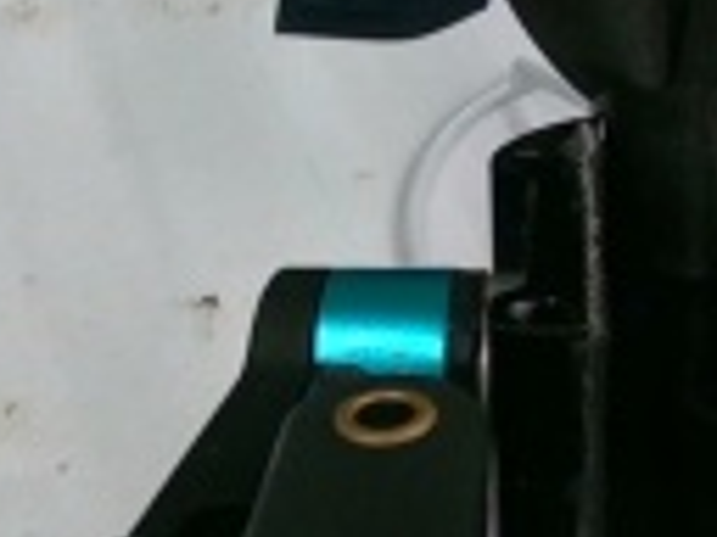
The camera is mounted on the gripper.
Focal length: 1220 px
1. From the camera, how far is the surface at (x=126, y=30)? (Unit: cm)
37.7 cm or so.
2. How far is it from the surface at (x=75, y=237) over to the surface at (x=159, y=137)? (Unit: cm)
Approximately 4.0 cm.
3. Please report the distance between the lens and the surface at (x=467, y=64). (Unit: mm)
It's about 368 mm away.
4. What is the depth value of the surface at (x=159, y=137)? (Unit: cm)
Around 34.8 cm.
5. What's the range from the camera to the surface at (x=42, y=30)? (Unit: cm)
37.7 cm, roughly.
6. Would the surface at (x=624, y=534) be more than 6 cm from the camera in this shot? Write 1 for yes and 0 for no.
1
